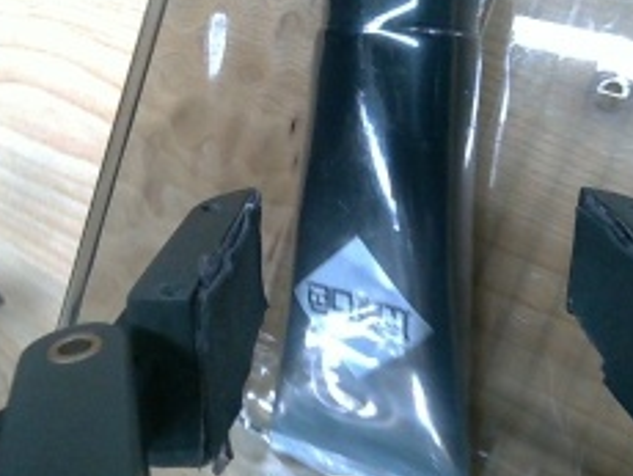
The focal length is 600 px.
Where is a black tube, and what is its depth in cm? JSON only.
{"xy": [389, 210], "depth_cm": 13.8}
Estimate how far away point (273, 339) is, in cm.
18.3
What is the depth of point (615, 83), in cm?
14.8
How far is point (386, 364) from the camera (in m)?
0.147
